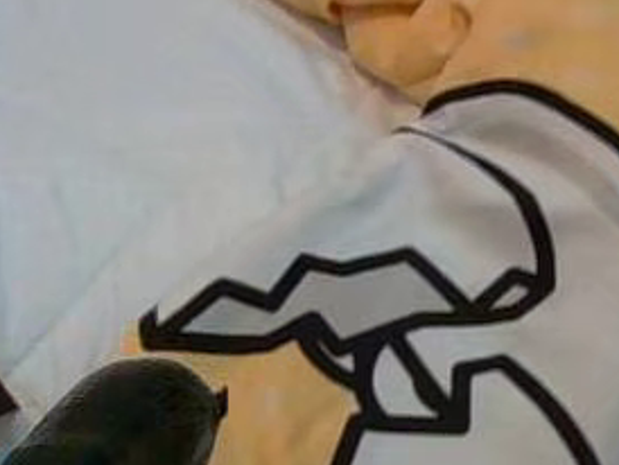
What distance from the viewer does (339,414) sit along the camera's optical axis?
27.0 centimetres

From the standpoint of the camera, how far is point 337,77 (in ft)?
1.287

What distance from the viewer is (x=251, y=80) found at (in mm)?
386

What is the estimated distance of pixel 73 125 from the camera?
359 millimetres

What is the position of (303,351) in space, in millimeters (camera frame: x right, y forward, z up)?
(-1, 279, -36)

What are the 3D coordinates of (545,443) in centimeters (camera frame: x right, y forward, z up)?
(7.1, 26.5, -6.3)

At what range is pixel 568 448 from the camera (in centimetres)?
26.4

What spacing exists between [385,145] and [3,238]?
0.427ft

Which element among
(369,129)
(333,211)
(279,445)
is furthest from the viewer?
(369,129)

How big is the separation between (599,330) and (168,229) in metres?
0.148

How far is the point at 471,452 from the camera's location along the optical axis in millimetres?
265

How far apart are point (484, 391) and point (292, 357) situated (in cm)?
5.9

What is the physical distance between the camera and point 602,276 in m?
0.278

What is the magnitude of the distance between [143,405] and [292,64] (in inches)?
12.57

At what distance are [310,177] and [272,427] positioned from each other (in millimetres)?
110

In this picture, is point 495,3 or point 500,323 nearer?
point 500,323

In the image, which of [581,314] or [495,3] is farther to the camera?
[495,3]

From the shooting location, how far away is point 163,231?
1.059 feet

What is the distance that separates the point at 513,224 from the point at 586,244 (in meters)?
0.025

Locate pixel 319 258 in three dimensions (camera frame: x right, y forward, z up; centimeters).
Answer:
(0.4, 29.6, -0.9)

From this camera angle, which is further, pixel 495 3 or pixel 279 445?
pixel 495 3

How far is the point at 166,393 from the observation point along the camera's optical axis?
0.302 feet

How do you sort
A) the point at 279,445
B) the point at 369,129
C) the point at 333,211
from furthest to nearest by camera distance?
1. the point at 369,129
2. the point at 333,211
3. the point at 279,445
